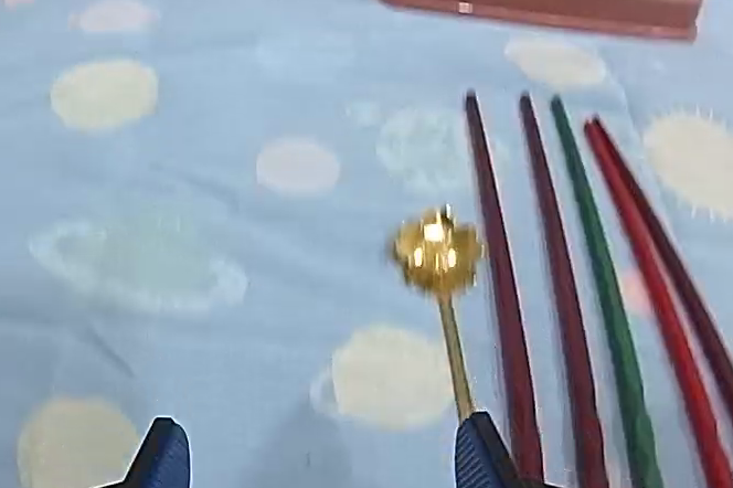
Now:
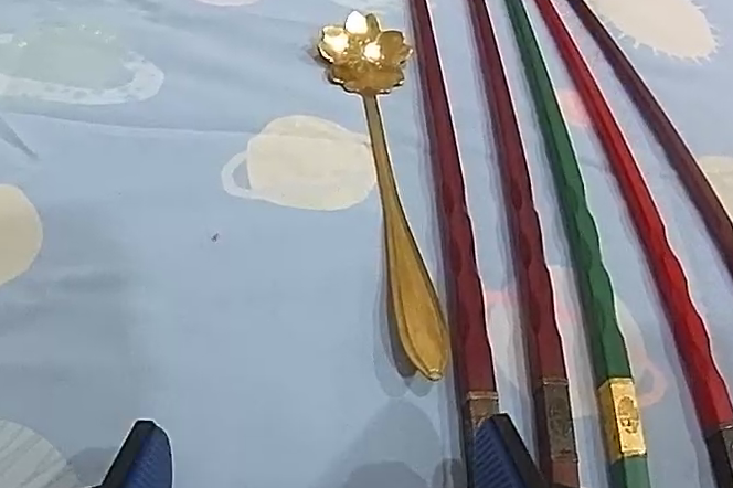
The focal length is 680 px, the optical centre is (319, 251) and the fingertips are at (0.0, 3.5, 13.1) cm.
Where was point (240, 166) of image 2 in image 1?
[327, 383]
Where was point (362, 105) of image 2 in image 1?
[438, 310]
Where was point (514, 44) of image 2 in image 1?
[579, 223]
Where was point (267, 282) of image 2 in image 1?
out of view
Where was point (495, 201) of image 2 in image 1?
[560, 401]
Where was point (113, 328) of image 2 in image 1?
out of view
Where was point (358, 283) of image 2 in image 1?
out of view
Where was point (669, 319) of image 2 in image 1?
out of view
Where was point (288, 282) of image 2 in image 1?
out of view
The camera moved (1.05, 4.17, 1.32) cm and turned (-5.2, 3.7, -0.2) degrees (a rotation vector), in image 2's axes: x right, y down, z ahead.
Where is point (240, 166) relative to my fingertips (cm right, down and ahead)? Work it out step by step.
In image 1: (327, 383)
Lens distortion: small
Corrected for the turn = (327, 383) rotated by (5.2, -3.7, 0.2) degrees = (283, 320)
Disparity in y = 320 − 166 = 154 px
Pixels from centre = 320 − 251 = 69 px
Depth = (focal length × move down − pixels from centre × move ahead) ÷ disparity = (680 × 4.17 − 69 × 1.32) ÷ 154 = (2835.6 − 91.08) ÷ 154 = 2744.52 ÷ 154 = 17.8 cm
Right of the camera = (x − centre x) × depth ÷ focal length = (240 − 319) × 17.8 ÷ 680 = -2.1 cm
Down from the camera = (y − centre y) × depth ÷ focal length = (166 − 251) × 17.8 ÷ 680 = -2.2 cm
Offset = (right, down, depth) − fingertips = (-2.1, -2.2, 17.8) − (0.0, 3.5, 13.1) = (-2.1, -5.7, 4.7) cm
If I closed now, would that point be between the fingertips? no
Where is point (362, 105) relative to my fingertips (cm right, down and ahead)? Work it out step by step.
In image 1: (438, 310)
Lens distortion: small
Corrected for the turn = (438, 310) rotated by (5.2, -3.7, 0.2) degrees = (393, 248)
Disparity in y = 248 − 105 = 143 px
Pixels from centre = 248 − 251 = -3 px
Depth = (focal length × move down − pixels from centre × move ahead) ÷ disparity = (680 × 4.17 − (-3) × 1.32) ÷ 143 = (2835.6 − (-3.96)) ÷ 143 = 2839.56 ÷ 143 = 19.9 cm
Right of the camera = (x − centre x) × depth ÷ focal length = (362 − 319) × 19.9 ÷ 680 = 1.3 cm
Down from the camera = (y − centre y) × depth ÷ focal length = (105 − 251) × 19.9 ÷ 680 = -4.3 cm
Offset = (right, down, depth) − fingertips = (1.3, -4.3, 19.9) − (0.0, 3.5, 13.1) = (1.3, -7.8, 6.8) cm
If I closed now, would that point be between the fingertips? no
